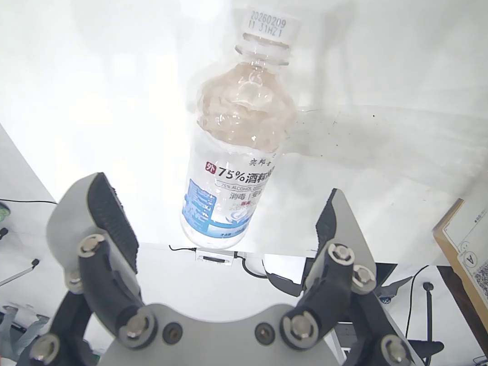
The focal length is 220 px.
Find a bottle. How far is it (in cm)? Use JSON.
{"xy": [246, 111], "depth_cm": 12.6}
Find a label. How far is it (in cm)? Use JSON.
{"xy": [227, 177], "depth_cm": 14.1}
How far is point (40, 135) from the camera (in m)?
0.22
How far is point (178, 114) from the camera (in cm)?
18.3
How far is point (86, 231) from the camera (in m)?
0.09
